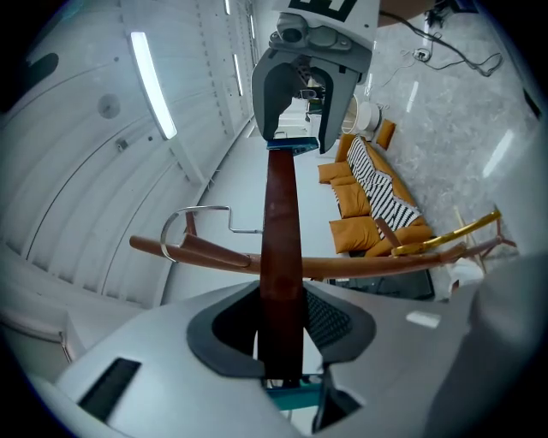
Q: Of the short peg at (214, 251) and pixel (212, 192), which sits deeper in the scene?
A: Pixel (212, 192)
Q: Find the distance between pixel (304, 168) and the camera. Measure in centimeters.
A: 217.1 centimeters
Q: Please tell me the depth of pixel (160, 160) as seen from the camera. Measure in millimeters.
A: 1241 millimeters
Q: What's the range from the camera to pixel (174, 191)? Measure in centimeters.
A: 155.1 centimeters
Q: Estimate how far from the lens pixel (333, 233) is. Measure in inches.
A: 53.9 inches
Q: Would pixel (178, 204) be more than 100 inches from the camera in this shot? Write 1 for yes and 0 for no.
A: 0
